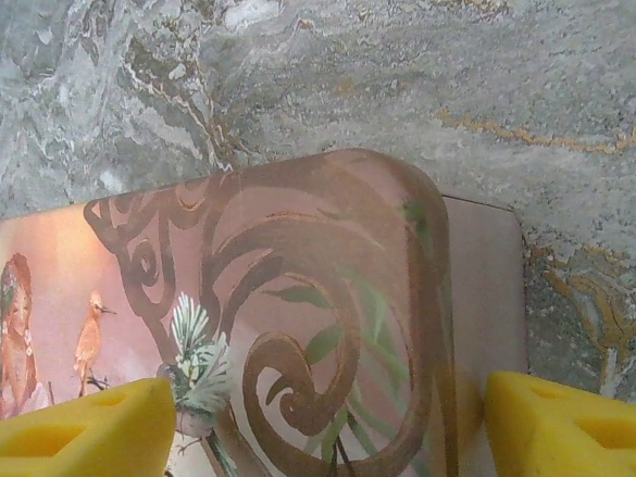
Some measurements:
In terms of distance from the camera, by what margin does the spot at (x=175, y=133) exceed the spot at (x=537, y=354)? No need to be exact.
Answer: 12 cm.
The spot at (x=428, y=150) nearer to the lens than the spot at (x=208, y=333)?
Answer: No.
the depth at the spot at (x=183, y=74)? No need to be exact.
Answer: 25 cm.
